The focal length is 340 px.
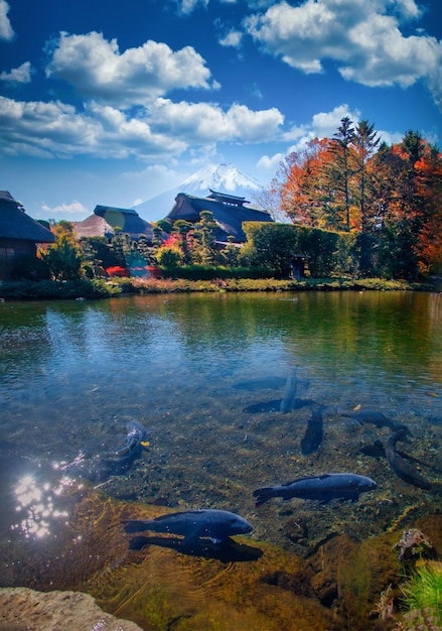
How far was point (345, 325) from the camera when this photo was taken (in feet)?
43.5

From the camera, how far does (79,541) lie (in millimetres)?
2988

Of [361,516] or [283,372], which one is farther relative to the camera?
[283,372]

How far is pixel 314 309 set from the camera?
57.7ft

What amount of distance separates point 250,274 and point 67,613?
31.1 metres

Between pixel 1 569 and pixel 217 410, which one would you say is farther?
pixel 217 410

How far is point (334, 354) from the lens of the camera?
9094 mm

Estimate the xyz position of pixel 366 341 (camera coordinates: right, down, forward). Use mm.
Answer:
(4547, 800, 10539)

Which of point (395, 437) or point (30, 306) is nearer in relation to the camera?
point (395, 437)

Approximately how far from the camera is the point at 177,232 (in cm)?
3656

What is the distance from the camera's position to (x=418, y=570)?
2.40 m

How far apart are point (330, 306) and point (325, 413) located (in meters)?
14.3

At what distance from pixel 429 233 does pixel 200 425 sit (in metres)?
38.1

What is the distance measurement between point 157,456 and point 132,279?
25.3m

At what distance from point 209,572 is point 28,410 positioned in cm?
453

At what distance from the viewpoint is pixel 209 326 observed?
43.8 ft

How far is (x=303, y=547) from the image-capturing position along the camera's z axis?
289 centimetres

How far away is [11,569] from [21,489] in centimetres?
116

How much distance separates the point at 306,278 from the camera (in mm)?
33375

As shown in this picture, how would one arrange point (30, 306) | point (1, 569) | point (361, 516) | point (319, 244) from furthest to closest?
point (319, 244)
point (30, 306)
point (361, 516)
point (1, 569)

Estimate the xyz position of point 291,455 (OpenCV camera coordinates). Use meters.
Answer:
(0.90, 1.79, 4.34)

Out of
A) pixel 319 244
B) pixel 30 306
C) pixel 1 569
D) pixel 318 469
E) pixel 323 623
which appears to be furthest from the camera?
pixel 319 244

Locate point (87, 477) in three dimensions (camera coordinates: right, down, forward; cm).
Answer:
(-155, 187, 393)
